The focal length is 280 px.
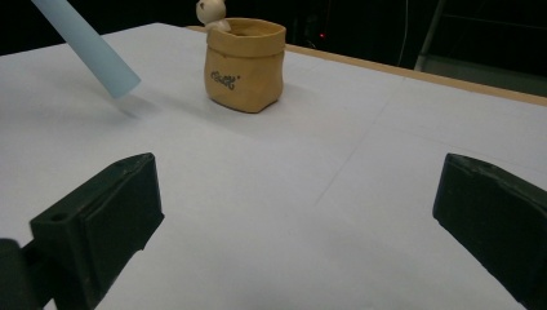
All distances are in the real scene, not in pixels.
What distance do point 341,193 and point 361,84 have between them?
0.210m

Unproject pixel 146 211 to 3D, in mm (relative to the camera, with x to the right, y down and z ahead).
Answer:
(-36, 16, 79)

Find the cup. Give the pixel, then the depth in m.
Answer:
(245,62), 0.259 m

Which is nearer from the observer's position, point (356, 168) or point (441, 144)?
point (356, 168)

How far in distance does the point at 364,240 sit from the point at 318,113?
0.159 m

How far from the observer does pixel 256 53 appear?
25.4 centimetres

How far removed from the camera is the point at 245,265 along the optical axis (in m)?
0.154

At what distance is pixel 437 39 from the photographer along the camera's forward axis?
1429 millimetres

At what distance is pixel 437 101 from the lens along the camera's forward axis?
1.063 feet

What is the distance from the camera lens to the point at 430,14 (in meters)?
1.382

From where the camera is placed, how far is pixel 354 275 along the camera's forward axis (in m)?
0.150

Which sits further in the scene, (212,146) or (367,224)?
(212,146)

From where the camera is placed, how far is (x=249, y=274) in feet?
0.490

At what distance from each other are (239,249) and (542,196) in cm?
13.4

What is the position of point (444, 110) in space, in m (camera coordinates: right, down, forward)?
(0.188, -0.049, 0.306)

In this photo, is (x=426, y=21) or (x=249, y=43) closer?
(x=249, y=43)

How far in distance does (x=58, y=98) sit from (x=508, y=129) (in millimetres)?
471

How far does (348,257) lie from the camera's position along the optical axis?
15.9 centimetres

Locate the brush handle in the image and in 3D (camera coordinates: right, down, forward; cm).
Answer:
[87, 43], at (-15.8, -9.5, 23.7)
